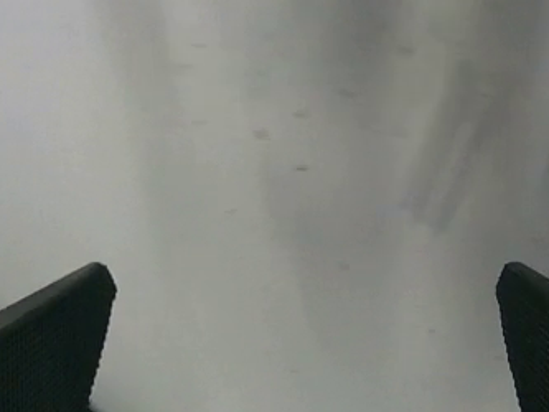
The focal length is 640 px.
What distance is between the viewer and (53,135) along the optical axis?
0.250 m

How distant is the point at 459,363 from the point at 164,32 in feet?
0.488

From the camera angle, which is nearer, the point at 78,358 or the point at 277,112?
the point at 78,358

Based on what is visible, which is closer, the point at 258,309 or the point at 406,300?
the point at 406,300

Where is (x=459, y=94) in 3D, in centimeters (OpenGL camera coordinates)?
(5.0, 3.0, -16.9)

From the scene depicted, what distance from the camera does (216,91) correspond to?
0.205 meters

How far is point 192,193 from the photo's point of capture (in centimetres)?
23.4

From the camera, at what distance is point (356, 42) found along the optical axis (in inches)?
6.86

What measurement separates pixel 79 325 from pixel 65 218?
0.152m

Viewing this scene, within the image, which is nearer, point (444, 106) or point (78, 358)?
point (78, 358)

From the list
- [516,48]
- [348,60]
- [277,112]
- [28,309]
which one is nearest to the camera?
[28,309]

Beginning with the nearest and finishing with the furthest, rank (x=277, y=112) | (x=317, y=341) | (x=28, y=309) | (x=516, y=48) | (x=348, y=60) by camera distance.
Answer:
(x=28, y=309) → (x=516, y=48) → (x=348, y=60) → (x=277, y=112) → (x=317, y=341)

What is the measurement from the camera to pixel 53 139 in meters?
0.252

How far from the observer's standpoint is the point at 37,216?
0.284m

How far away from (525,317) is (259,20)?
0.367 ft

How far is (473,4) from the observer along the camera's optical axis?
0.507 ft

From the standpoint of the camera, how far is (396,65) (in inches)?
6.80

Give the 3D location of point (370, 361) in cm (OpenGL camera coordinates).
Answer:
(3.6, -5.9, -24.1)

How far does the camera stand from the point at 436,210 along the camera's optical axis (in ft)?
0.630

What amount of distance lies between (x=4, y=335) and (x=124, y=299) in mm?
186

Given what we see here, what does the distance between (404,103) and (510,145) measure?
3.1cm

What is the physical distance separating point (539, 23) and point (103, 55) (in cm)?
13.9

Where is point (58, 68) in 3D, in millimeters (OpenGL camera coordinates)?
(-75, 48, -230)
